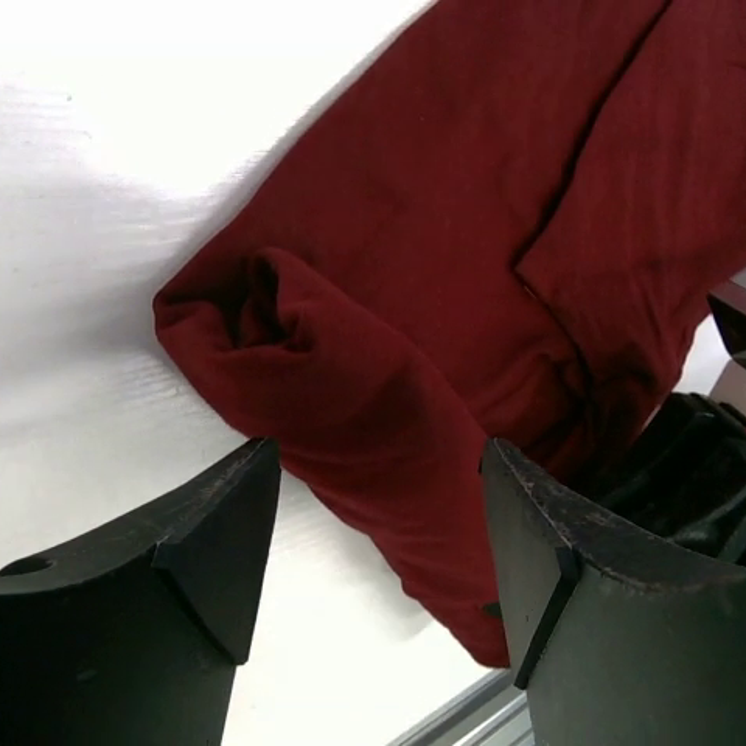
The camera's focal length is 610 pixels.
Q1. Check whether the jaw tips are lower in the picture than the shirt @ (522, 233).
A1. yes

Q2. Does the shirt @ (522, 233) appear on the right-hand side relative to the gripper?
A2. yes

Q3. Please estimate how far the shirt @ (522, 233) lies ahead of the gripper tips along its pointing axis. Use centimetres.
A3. 11.9 centimetres

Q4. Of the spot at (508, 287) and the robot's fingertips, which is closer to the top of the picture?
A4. the spot at (508, 287)

